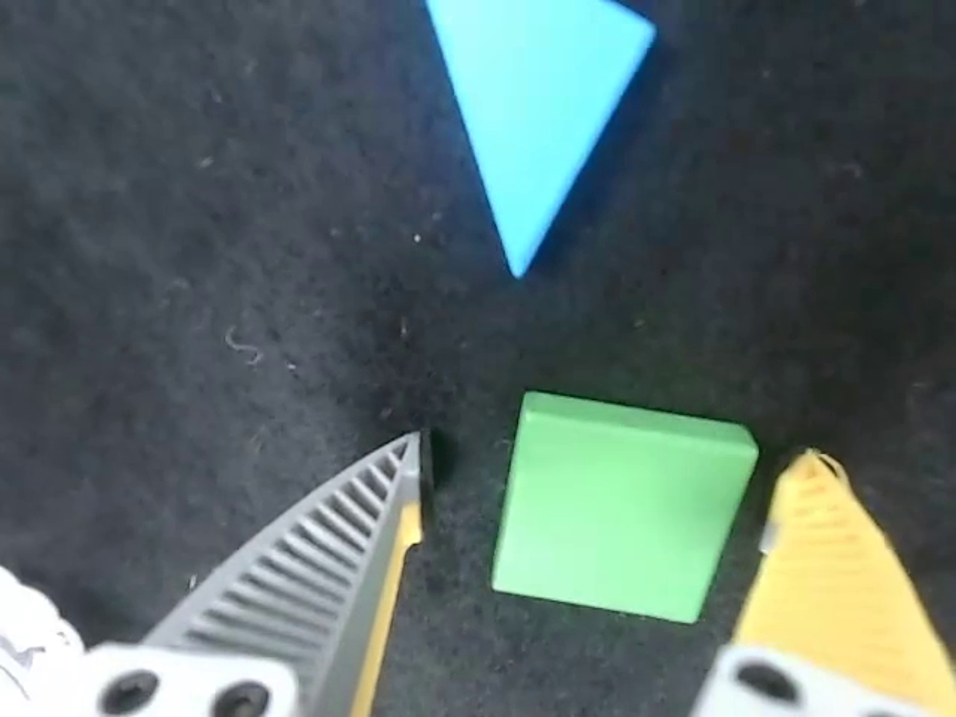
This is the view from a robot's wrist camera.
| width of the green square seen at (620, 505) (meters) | 0.034 |
